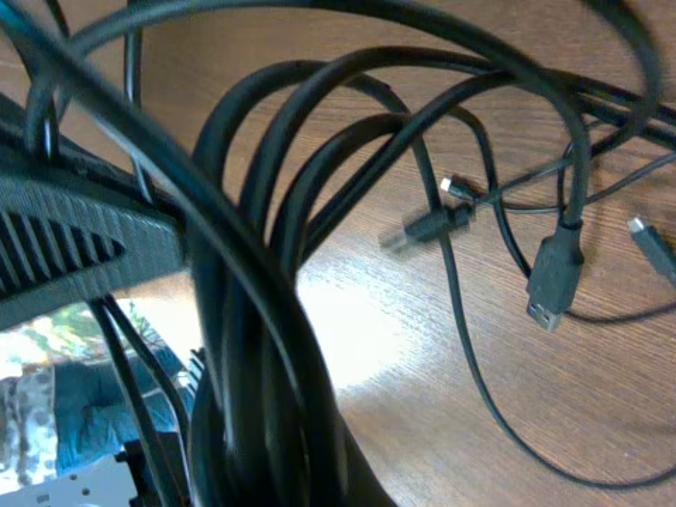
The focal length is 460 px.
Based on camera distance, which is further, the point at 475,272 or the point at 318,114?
the point at 318,114

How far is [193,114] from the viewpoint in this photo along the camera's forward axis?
62.3 cm

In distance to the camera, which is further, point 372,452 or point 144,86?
point 144,86

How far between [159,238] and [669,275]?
244 millimetres

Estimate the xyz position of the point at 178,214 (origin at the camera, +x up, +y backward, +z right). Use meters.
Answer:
(0.010, -0.114, -0.041)

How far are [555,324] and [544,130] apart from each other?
114 millimetres

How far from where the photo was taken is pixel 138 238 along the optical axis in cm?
11.0

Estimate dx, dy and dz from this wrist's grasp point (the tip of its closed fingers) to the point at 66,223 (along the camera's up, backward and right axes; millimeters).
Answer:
(42, -11, -59)

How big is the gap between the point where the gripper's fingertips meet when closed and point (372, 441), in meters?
0.330

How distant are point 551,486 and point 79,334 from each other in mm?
2664

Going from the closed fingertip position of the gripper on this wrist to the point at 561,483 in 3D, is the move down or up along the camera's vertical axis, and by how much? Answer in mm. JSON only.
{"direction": "down", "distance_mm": 103}

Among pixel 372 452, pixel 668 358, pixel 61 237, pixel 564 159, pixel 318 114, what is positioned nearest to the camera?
pixel 61 237

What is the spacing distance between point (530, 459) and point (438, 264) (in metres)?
0.138

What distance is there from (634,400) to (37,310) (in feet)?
0.917

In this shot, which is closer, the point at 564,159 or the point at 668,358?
the point at 668,358

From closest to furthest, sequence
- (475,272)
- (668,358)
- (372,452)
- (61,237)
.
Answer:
1. (61,237)
2. (668,358)
3. (475,272)
4. (372,452)

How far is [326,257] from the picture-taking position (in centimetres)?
42.9

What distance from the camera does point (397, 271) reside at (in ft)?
1.202

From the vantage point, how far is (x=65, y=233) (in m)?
0.109

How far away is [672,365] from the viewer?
23.9 cm

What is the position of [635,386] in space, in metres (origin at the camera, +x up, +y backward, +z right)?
(-0.070, -0.251, 0.156)

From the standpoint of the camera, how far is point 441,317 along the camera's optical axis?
0.338 metres

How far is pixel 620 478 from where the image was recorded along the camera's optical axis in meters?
0.258

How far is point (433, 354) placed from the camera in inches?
13.62

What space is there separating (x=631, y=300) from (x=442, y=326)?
12.1cm

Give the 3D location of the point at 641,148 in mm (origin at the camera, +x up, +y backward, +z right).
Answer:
(54, -243, 155)

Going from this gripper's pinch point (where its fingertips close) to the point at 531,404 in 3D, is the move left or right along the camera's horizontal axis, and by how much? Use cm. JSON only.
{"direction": "right", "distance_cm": 12.7}
